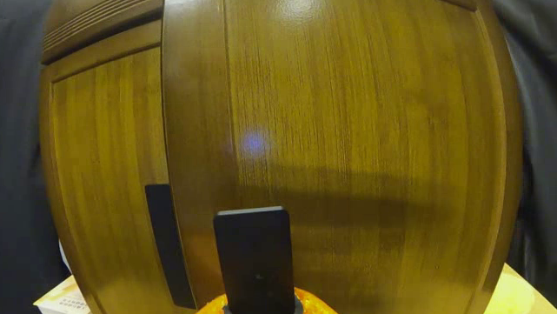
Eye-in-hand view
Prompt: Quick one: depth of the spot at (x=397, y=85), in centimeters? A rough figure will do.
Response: 13 cm.

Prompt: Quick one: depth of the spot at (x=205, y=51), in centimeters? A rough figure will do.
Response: 13 cm.

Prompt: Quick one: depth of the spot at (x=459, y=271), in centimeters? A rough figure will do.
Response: 14 cm.

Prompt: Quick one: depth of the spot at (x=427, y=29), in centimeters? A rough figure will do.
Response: 13 cm.

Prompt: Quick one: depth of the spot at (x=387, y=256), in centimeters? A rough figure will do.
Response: 14 cm.

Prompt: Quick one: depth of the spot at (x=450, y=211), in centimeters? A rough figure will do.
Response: 14 cm.

